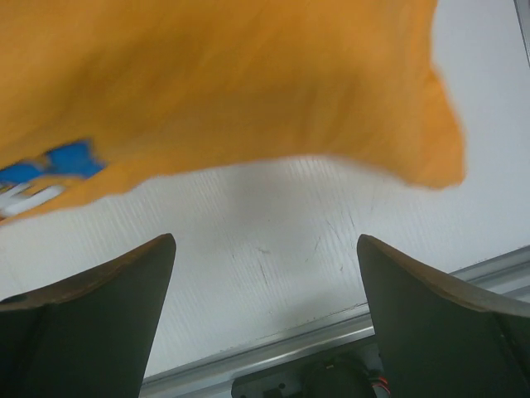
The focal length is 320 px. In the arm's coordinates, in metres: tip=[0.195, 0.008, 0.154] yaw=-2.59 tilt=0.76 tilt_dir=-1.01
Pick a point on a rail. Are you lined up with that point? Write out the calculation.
Rail: pixel (291, 352)
Where the gripper would land, going straight down: (263, 203)
Offset right in the image ≈ 0.026 m
Offset up in the image ≈ -0.148 m
Image right, in the arm's axes = (cos(yaw), sin(yaw)) = (cos(-2.59), sin(-2.59)) = (-0.852, -0.524)
Image up, in the arm's axes = (-sin(yaw), cos(yaw)) = (0.524, -0.852)
Move = offset right · image right + offset up · image up = 0.026 · (-0.852, -0.524) + (-0.148) · (0.524, -0.852) = (-0.100, 0.112) m
New position = tip + move = (0.195, 0.008) + (-0.100, 0.112) = (0.095, 0.120) m
Distance to move = √((-0.100)² + 0.112²) = 0.150 m
Lined up (within 0.02 m)? 0.150 ≥ 0.02, so no
